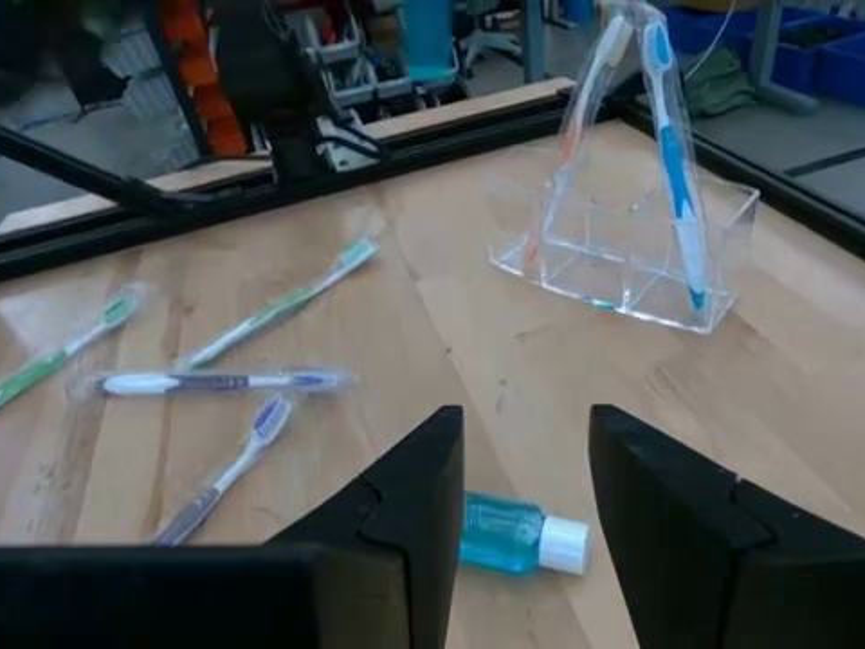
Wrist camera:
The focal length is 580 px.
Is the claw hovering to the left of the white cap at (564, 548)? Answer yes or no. yes
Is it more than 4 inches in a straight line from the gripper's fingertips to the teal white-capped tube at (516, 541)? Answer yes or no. yes
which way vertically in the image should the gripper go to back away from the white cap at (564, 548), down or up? up
